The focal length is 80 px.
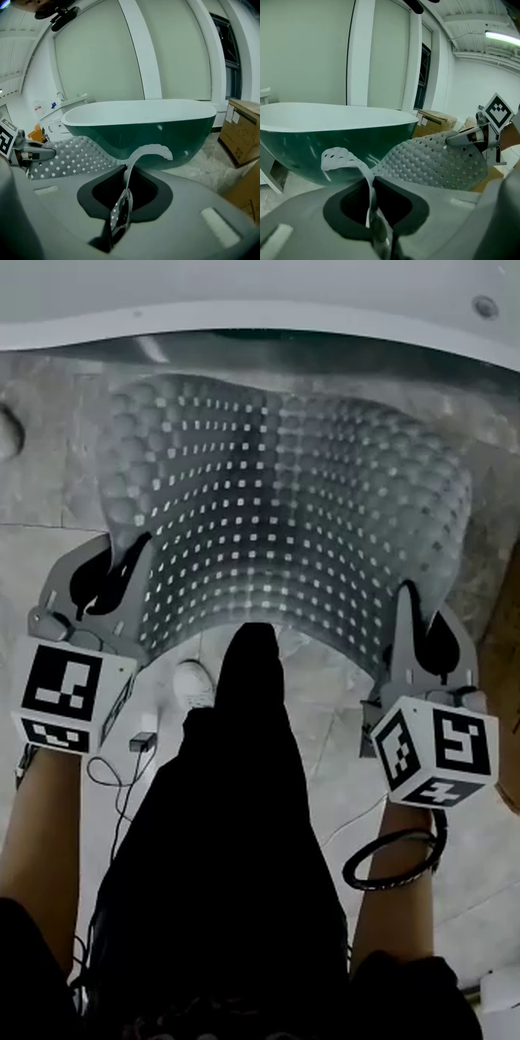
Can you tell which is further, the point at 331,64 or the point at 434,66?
the point at 434,66

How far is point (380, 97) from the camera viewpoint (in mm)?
1141

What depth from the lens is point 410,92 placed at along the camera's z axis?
139.0cm

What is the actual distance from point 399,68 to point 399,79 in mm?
170

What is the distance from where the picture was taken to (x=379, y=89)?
3.526ft

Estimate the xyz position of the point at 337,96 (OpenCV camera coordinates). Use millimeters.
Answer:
(-556, -372, 771)

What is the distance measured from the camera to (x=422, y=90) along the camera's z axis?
73.47 inches

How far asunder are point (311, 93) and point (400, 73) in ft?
3.956

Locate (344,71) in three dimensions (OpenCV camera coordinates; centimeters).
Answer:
(-45.0, -63.5, 71.5)

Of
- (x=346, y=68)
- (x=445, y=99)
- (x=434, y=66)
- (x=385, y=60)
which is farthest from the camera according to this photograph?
(x=445, y=99)

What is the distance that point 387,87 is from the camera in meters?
1.144

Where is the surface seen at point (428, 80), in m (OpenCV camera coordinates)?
(0.924, -1.136, 1.793)

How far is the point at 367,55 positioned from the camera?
725 mm

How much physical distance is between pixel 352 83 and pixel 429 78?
1.773m

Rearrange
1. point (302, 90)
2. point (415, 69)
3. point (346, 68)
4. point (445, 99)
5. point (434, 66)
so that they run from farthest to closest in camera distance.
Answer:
1. point (445, 99)
2. point (434, 66)
3. point (415, 69)
4. point (346, 68)
5. point (302, 90)

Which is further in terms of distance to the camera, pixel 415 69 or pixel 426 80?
pixel 426 80

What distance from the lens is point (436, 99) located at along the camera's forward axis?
188.6 cm

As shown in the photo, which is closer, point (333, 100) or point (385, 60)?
point (333, 100)

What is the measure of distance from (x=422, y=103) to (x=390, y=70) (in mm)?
1217

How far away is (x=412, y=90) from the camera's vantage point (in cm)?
137.1

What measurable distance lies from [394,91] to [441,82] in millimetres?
1396

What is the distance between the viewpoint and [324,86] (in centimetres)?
64.5

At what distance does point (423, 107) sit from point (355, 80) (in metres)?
1.702
